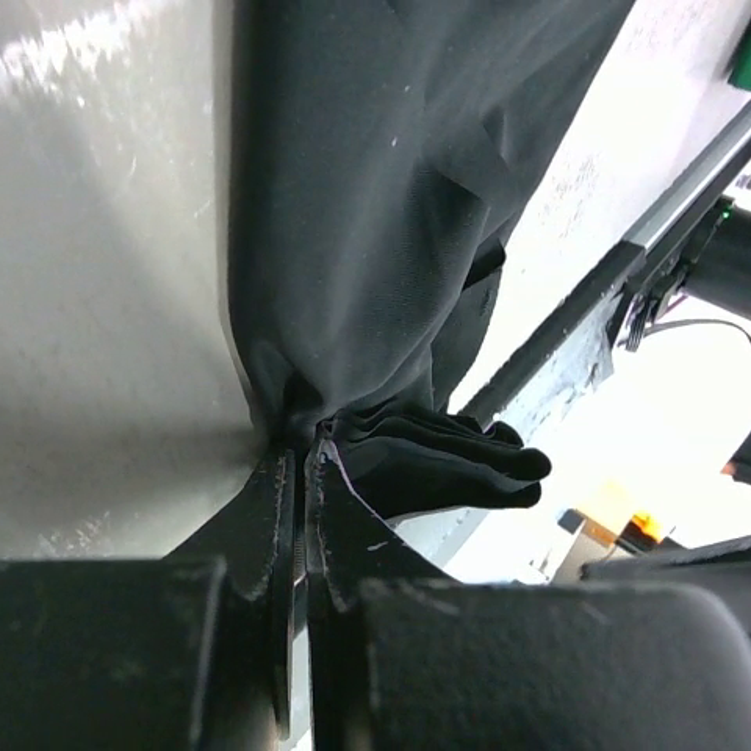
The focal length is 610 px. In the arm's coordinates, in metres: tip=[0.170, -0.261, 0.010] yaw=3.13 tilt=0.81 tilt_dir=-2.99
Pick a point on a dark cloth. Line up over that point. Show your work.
Dark cloth: at (401, 125)
Where the gripper would land: (285, 444)
Gap right in the image ≈ 0.024 m
Gap up in the image ≈ 0.074 m
Image right, in the arm's axes = (cos(yaw), sin(yaw)) = (cos(3.13), sin(3.13)) = (-1.000, 0.012)
Image up, in the arm's axes = (-sin(yaw), cos(yaw)) = (-0.012, -1.000)
Move = gap right × image right + gap up × image up = 0.024 × (-1.000, 0.012) + 0.074 × (-0.012, -1.000) = (-0.025, -0.074) m
New position = tip + move = (0.170, -0.261) + (-0.025, -0.074) = (0.145, -0.335) m
Distance to move = √((-0.025)² + (-0.074)²) = 0.078 m
Already lined up (within 0.02 m)? 0.078 ≥ 0.02, so no
